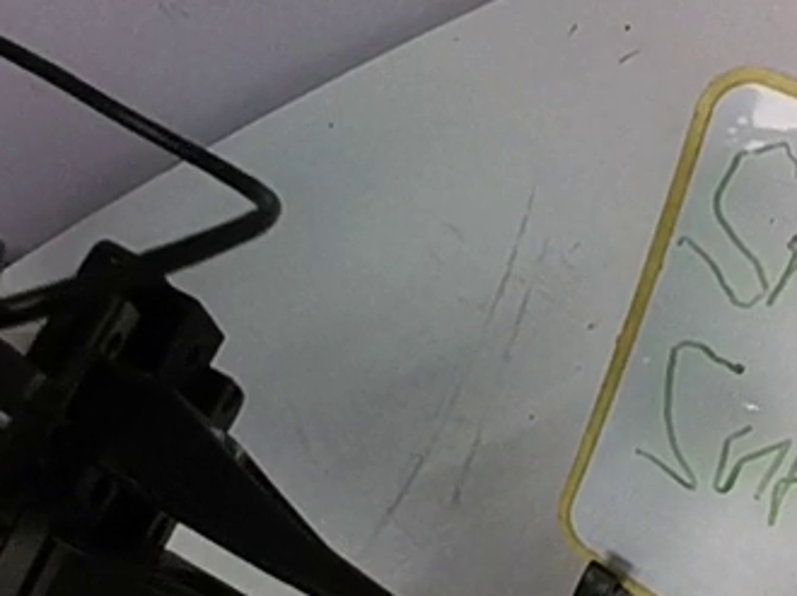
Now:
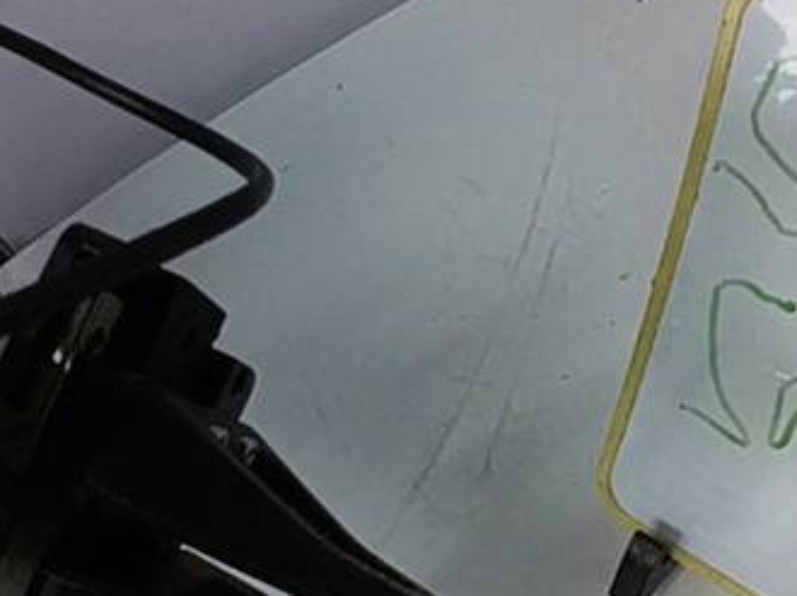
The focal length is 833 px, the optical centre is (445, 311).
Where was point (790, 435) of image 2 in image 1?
[733, 481]
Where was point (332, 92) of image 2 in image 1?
[324, 130]
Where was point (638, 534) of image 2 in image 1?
[593, 564]
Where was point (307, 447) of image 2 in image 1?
[289, 469]
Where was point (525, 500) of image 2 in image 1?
[490, 528]
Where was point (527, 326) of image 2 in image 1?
[499, 367]
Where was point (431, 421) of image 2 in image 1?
[405, 450]
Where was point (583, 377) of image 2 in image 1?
[548, 417]
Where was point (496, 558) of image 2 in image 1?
[461, 580]
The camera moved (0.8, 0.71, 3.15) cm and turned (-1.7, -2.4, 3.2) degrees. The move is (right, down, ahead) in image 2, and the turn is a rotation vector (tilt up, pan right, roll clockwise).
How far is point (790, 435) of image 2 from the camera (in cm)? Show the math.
Match in image 1: (733, 481)
Lens distortion: too large to triangulate
Estimated depth ≈ 25.7 cm
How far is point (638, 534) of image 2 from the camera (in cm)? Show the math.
Match in image 1: (593, 564)
Lens distortion: too large to triangulate
Estimated depth ≈ 29.7 cm
